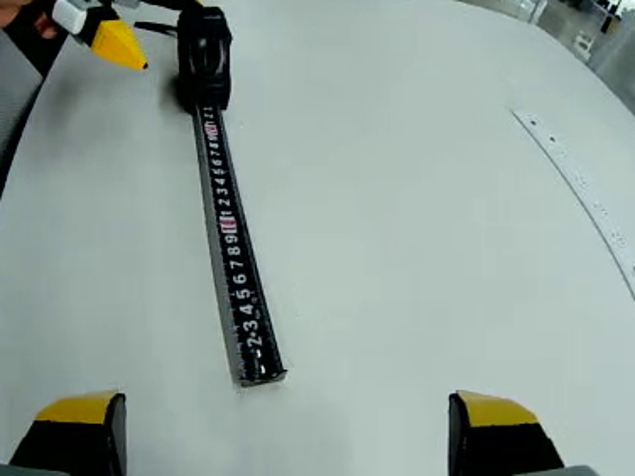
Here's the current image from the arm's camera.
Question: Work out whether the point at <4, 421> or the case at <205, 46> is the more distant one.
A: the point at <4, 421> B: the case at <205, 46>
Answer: B: the case at <205, 46>

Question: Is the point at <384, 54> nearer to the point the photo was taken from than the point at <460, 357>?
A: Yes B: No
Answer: B: No

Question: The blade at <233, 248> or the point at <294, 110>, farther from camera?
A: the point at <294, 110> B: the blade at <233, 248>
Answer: A: the point at <294, 110>

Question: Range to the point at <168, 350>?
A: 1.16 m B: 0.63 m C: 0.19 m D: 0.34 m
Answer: C: 0.19 m

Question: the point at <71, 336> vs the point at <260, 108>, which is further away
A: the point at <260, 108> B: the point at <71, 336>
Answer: A: the point at <260, 108>

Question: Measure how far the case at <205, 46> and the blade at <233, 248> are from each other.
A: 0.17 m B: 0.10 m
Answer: A: 0.17 m

